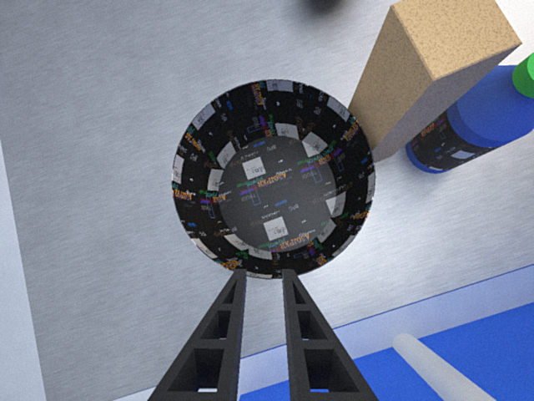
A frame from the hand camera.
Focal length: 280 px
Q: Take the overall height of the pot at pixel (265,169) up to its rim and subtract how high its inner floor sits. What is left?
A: about 0.091m
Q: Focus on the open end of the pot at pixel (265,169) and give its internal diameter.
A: about 0.178m
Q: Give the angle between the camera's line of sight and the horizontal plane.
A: about 80 degrees
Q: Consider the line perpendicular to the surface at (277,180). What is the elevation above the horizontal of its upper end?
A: about 90 degrees
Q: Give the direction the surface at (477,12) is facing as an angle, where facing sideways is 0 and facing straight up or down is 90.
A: about 90 degrees
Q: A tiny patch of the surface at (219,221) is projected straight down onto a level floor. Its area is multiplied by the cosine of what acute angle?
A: about 69 degrees
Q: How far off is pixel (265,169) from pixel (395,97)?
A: about 0.181m
